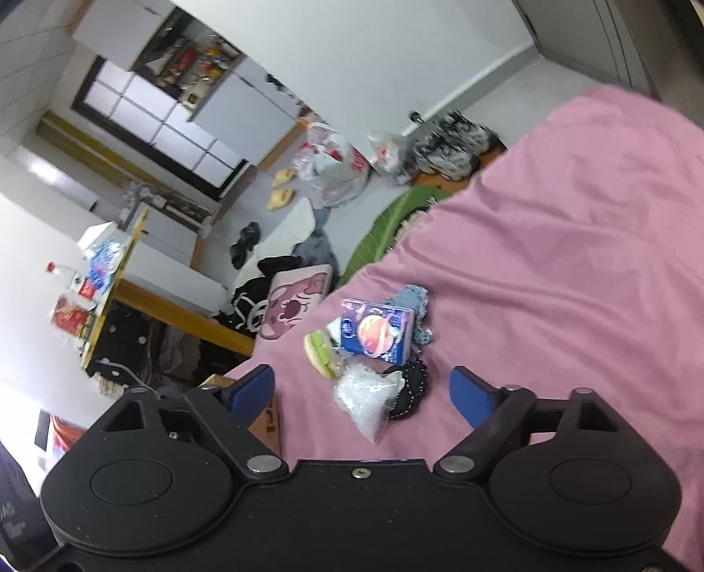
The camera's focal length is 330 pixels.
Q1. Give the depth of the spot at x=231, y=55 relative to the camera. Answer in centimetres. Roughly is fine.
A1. 178 cm

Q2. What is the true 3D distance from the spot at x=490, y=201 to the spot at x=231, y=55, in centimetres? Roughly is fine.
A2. 244 cm

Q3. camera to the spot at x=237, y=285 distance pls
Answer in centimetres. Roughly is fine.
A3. 168 cm

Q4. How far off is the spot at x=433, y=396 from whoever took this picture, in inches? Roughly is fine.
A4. 10 in

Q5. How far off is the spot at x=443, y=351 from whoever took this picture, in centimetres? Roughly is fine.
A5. 28 cm

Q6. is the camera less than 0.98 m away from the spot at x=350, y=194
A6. Nope

